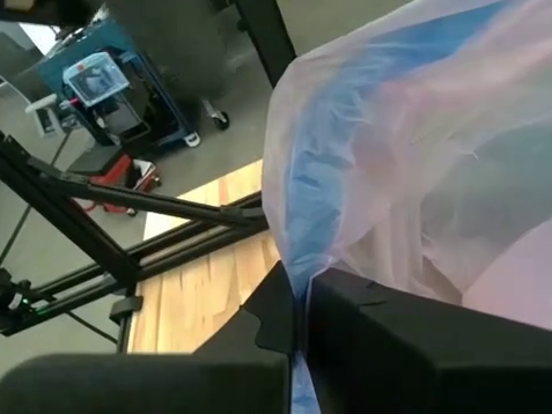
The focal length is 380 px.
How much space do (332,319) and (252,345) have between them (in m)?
0.02

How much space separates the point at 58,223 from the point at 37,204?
0.134 ft

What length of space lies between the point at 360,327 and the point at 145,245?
2.089 ft

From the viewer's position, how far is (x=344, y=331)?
6.6 centimetres

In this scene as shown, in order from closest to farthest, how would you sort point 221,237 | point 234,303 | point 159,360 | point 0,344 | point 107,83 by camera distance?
point 159,360, point 234,303, point 221,237, point 0,344, point 107,83

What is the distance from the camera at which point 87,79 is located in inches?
84.22

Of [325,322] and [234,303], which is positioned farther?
[234,303]

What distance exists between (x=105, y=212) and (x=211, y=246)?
201.4 centimetres

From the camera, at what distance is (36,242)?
2487mm

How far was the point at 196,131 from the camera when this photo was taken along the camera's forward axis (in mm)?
2619

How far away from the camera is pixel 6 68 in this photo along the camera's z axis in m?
2.42

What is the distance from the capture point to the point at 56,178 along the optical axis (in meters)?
0.47

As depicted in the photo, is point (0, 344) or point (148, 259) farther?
point (0, 344)

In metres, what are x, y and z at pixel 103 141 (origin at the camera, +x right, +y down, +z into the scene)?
(-1.175, -0.444, 2.481)

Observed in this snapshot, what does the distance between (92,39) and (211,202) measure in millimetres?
1901

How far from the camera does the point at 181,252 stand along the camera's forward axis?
610 millimetres

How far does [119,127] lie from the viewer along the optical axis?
2557mm

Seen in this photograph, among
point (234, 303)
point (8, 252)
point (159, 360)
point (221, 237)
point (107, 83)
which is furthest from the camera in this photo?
point (8, 252)

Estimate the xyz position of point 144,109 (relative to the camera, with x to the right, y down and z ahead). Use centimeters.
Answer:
(-92.7, -68.5, 257.7)

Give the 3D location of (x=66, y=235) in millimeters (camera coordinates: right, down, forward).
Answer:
(-305, 41, 526)

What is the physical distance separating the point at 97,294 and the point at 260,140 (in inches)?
67.48

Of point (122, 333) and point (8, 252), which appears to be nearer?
point (122, 333)

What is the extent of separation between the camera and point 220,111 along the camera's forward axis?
8.366 ft
